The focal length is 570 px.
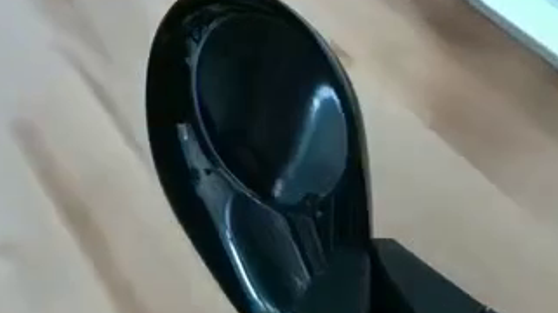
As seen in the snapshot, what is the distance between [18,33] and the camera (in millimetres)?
296

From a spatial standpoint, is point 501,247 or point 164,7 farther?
point 164,7

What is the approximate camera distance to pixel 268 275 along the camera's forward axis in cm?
12.6

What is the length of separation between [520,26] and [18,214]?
22.0 cm

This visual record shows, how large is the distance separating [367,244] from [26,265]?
193mm

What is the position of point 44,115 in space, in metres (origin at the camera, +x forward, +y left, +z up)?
(0.270, 0.107, 0.019)

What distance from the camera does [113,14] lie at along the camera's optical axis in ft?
0.881

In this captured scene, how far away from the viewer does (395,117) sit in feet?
0.629

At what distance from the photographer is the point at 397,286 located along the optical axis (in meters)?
0.082

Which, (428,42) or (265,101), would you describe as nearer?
(265,101)

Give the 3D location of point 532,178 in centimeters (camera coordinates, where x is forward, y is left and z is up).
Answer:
(16.6, -7.7, -0.7)

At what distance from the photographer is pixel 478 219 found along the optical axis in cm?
16.9

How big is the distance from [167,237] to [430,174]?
102mm

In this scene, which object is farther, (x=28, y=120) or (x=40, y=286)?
(x=28, y=120)

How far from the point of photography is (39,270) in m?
0.244

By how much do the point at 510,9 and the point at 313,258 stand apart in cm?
11.6

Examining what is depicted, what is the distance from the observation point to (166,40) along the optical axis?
0.134 m

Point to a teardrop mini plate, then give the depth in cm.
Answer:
[258, 141], 12.7 cm
